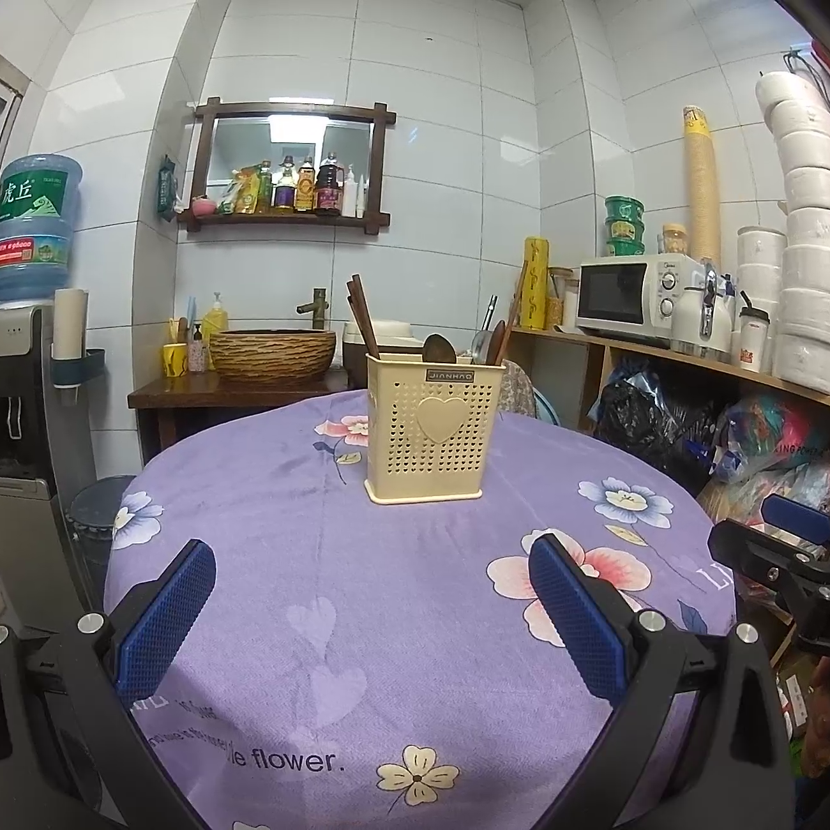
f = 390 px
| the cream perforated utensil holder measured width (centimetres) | 13.5 |
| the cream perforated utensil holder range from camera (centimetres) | 39.6 |
